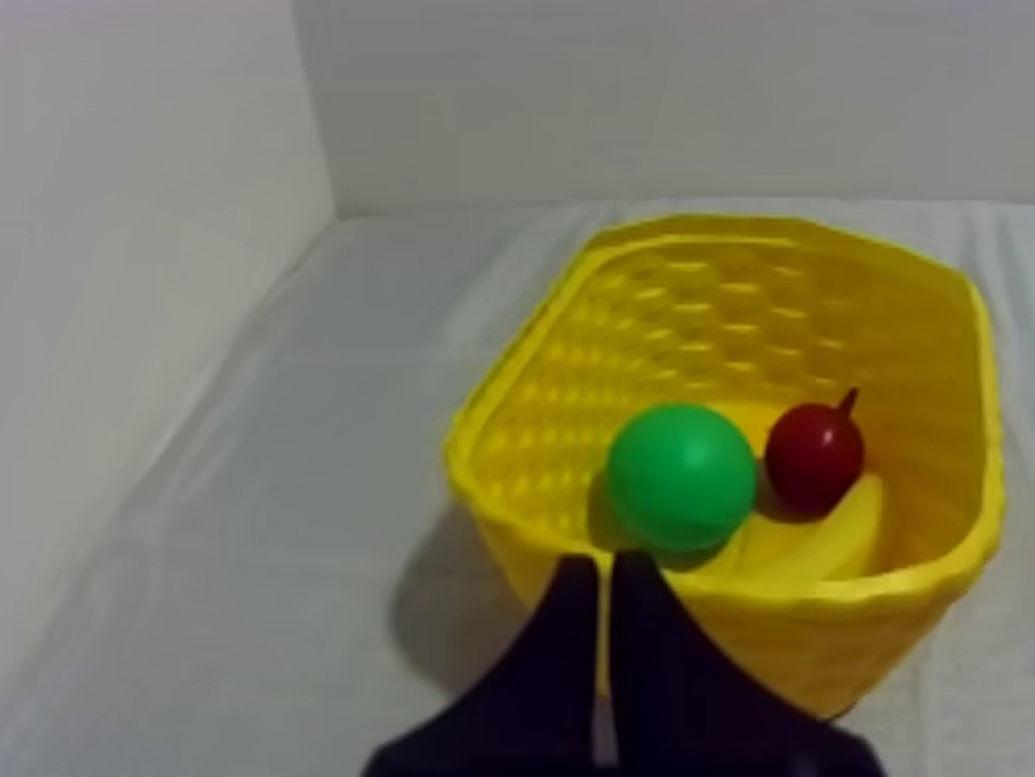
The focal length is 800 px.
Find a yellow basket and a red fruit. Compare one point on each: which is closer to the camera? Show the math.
Yellow basket: at (740, 315), depth: about 40.5 cm
Red fruit: at (812, 453), depth: about 34.8 cm
Comparison: 34.8 < 40.5
Answer: red fruit
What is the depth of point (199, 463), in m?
0.46
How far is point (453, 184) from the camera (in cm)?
68.3
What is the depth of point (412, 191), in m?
0.69
